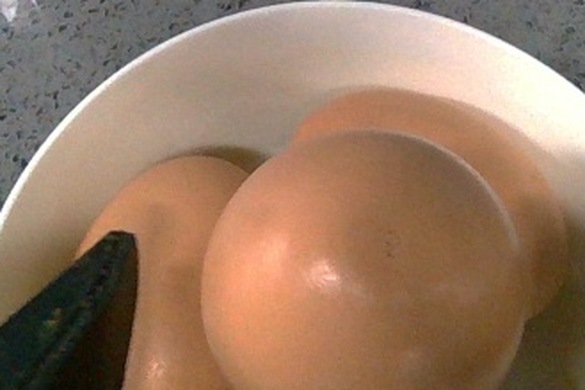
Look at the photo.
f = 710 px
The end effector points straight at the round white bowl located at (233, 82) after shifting 2.0 cm left and 0.4 cm up.
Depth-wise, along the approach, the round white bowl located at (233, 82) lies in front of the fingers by 4.4 cm.
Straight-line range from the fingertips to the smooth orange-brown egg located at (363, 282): 2.1 cm.
